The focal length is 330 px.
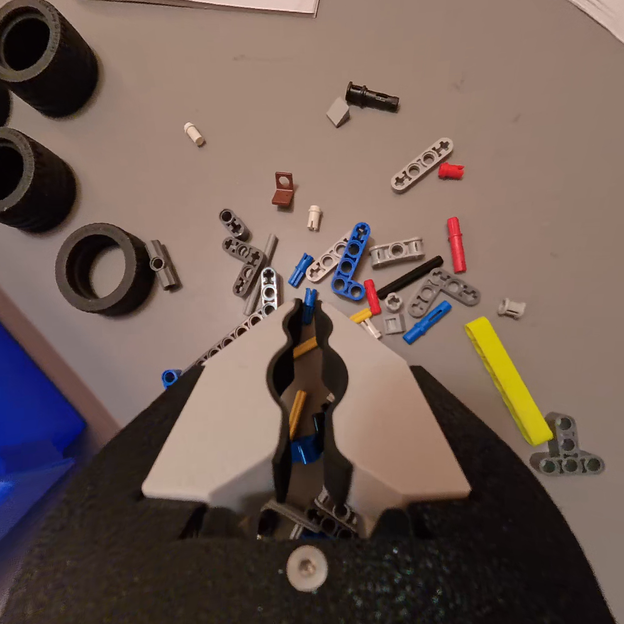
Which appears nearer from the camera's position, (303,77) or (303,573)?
(303,573)

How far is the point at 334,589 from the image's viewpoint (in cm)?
4.4

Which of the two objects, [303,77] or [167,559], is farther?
[303,77]

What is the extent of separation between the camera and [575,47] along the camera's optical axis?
156 mm

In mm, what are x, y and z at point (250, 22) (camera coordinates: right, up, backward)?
(-31, 141, -179)

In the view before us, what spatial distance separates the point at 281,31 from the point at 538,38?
0.385ft

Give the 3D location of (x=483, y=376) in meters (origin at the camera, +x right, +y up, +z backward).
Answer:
(0.073, -0.029, -0.142)

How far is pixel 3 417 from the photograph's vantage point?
0.12 meters

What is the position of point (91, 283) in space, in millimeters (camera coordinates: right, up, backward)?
(-112, 13, -171)

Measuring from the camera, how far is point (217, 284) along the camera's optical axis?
0.535 feet

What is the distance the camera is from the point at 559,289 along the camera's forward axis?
0.14 m

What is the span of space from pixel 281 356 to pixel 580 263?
0.13 metres

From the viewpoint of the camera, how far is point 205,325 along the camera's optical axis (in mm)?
161

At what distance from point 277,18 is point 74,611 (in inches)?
8.99

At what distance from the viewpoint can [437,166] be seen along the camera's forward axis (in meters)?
0.16

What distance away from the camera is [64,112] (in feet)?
0.60

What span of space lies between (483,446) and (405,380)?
25mm

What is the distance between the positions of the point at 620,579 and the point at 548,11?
9.43 inches

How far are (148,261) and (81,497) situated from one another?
124 mm

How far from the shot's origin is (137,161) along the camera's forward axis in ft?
0.58
